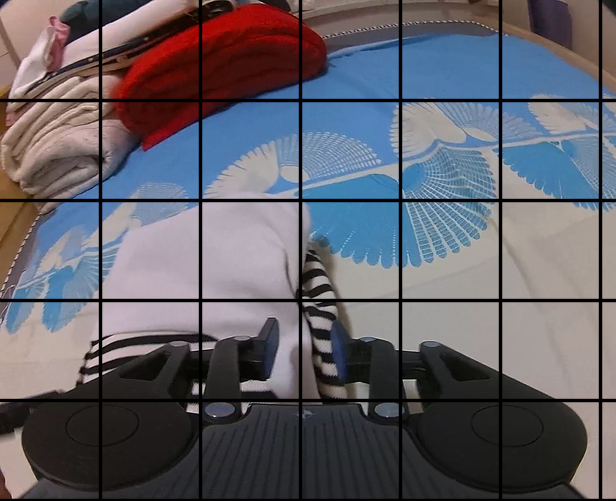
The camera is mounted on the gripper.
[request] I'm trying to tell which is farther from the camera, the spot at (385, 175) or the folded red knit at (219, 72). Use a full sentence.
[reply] Comparing how far the spot at (385, 175) and the folded red knit at (219, 72) are from the camera, the farther is the folded red knit at (219, 72).
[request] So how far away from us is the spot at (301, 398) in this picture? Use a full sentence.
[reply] The range from the camera to the spot at (301, 398) is 0.144 m.
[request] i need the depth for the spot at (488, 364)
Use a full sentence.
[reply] The z-distance from the camera to the spot at (488, 364) is 0.178 m.
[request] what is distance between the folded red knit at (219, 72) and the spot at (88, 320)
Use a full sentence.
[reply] The segment joining the folded red knit at (219, 72) and the spot at (88, 320) has a length of 0.604 m.
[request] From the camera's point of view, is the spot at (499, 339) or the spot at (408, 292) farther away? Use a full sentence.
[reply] Between the spot at (499, 339) and the spot at (408, 292), the one that lies farther from the camera is the spot at (408, 292).
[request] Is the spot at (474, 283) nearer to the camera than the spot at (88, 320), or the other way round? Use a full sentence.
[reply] Measured from the camera, the closer of the spot at (88, 320) and the spot at (474, 283) is the spot at (474, 283).
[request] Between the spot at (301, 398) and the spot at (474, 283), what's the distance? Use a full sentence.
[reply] The distance from the spot at (301, 398) to the spot at (474, 283) is 0.178 m.
